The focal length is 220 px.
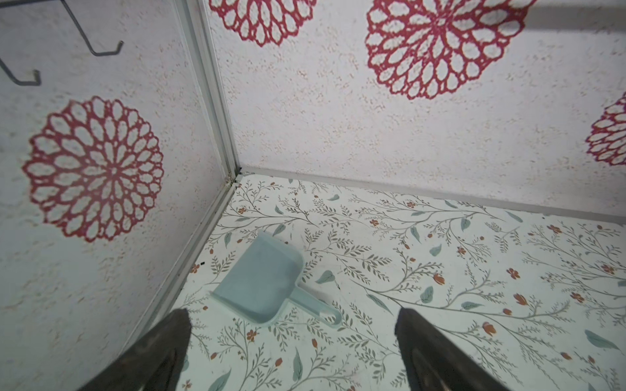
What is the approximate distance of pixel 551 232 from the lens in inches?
17.15

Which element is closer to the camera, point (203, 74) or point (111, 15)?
point (111, 15)

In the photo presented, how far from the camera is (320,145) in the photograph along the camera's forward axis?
49.9 centimetres

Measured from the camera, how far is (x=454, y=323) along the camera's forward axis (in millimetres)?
324

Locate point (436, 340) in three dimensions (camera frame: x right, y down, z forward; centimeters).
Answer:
(4.0, 4.5, 7.8)

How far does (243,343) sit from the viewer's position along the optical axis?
0.956 ft

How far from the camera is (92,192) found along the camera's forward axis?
250 mm

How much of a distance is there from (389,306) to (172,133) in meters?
0.43

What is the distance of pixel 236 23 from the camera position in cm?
36.8

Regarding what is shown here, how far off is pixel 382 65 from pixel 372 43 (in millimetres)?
36

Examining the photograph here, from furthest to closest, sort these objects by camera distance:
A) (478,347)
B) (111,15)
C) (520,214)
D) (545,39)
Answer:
(520,214), (545,39), (478,347), (111,15)

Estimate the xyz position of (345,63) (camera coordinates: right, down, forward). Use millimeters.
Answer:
(53, -212, 388)

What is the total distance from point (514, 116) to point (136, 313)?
0.70 m

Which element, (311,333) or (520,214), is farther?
(520,214)

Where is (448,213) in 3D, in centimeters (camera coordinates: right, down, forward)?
(26.0, 3.2, 45.8)

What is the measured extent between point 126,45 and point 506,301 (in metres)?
0.62

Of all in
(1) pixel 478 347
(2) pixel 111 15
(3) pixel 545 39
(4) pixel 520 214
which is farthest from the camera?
(4) pixel 520 214

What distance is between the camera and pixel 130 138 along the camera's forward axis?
0.952 ft

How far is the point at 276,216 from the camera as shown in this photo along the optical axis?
1.441 feet

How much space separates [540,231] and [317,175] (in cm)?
42.2

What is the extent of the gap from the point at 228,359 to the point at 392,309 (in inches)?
9.14

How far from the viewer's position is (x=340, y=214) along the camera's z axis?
448 mm

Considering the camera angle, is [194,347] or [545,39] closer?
[194,347]
